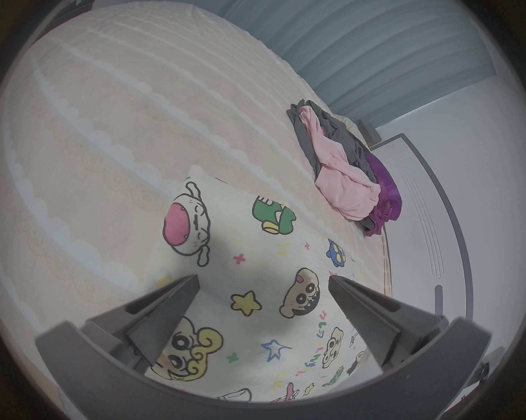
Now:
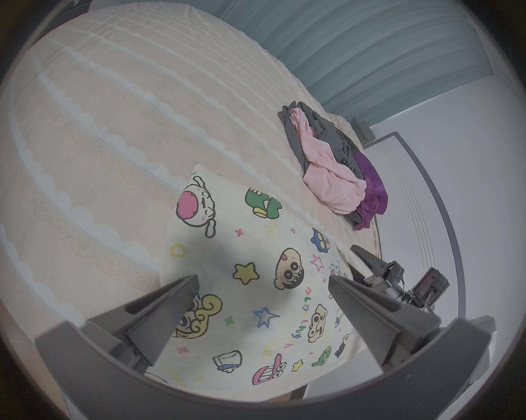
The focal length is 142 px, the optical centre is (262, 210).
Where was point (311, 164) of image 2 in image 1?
[323, 166]
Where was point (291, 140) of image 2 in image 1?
[302, 140]
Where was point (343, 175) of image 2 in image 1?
[358, 179]
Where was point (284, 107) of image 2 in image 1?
[293, 106]
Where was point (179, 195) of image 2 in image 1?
[169, 206]
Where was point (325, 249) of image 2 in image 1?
[342, 263]
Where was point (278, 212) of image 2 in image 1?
[292, 224]
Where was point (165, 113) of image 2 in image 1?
[160, 105]
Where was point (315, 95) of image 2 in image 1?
[321, 96]
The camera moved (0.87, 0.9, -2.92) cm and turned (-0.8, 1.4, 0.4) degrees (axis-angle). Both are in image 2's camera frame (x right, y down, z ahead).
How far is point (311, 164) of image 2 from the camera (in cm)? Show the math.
In image 1: (323, 166)
Lens distortion: small
Without the rotation = (323, 166) rotated by (0.8, -1.4, -0.4) degrees = (319, 164)
Disparity in x = 319 - 311 = 8 px, too small to triangulate
Estimated depth ~ 30.0 cm
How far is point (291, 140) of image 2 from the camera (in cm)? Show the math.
In image 1: (302, 140)
Lens distortion: too large to triangulate
Estimated depth ~ 30.9 cm
